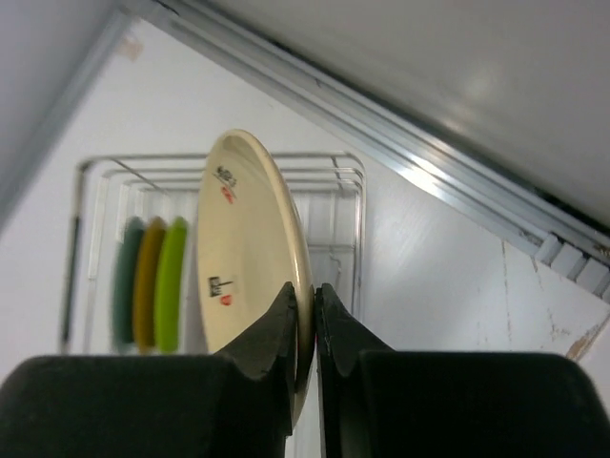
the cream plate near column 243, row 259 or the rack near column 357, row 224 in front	The cream plate.
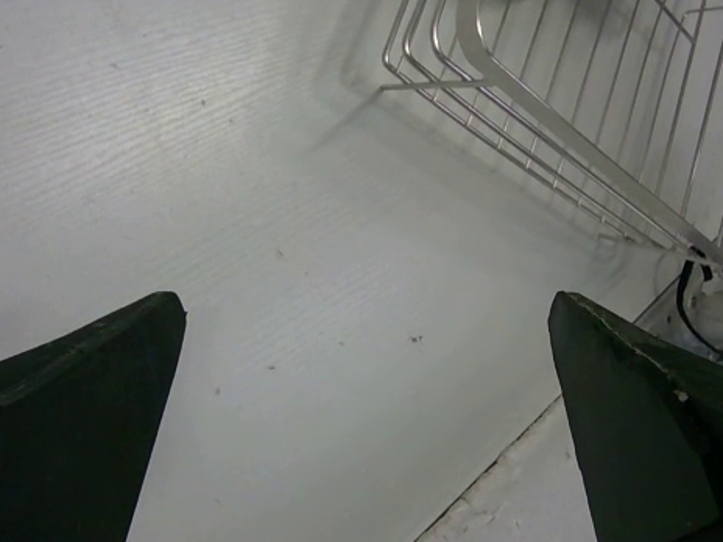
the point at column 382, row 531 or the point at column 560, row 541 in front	The point at column 382, row 531.
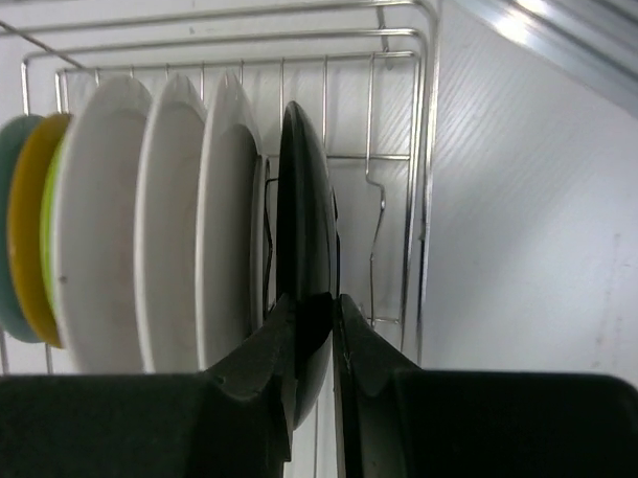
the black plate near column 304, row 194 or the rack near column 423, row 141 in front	The black plate.
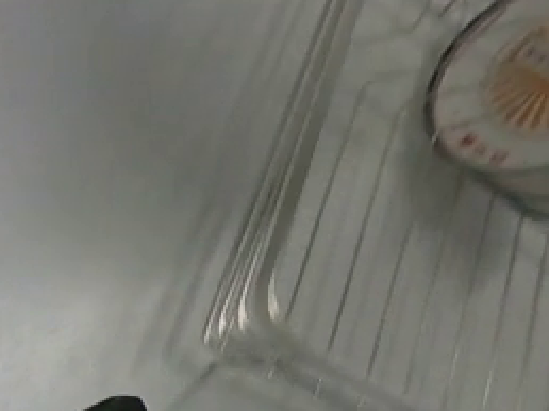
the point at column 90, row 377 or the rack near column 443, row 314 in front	The point at column 90, row 377.
